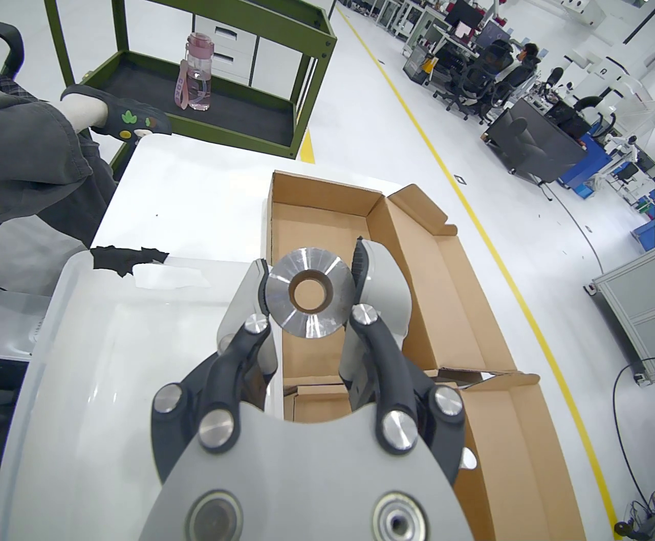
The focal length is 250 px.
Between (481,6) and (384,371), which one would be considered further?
(481,6)

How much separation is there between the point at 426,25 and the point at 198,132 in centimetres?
515.1

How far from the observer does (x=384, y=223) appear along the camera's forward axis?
1.498ft

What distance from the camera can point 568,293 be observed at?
196.0 cm

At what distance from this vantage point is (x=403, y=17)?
14.212 feet

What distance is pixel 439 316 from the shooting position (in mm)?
379

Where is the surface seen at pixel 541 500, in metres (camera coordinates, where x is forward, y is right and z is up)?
(0.325, 0.344, -0.369)

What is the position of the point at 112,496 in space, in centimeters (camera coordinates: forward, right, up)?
(20.7, -19.6, -22.3)

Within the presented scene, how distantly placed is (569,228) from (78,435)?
4.331 m

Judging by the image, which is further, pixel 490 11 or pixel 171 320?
pixel 490 11

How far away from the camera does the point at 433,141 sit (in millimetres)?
2575

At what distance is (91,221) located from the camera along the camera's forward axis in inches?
21.98

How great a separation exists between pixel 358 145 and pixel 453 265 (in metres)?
1.680

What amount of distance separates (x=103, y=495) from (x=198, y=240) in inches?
12.01

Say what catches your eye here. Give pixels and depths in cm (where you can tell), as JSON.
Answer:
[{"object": "green cart", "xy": [249, 122], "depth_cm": 88.7}, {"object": "clear plastic bin", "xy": [92, 327]}]

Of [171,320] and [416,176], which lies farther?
[416,176]

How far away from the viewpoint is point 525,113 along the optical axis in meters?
2.766

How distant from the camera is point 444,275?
0.501 metres
